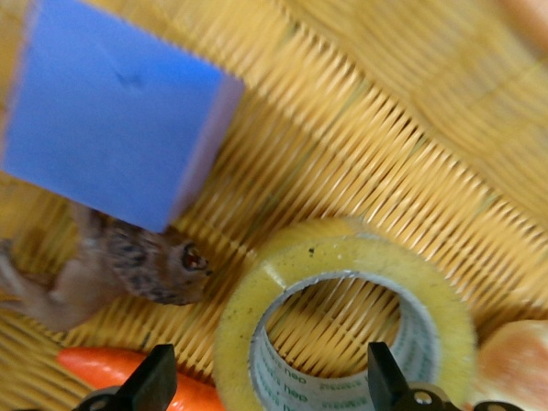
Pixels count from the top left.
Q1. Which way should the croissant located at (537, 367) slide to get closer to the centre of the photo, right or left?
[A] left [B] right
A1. [A] left

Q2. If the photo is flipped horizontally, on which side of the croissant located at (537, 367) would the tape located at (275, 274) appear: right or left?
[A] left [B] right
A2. [B] right

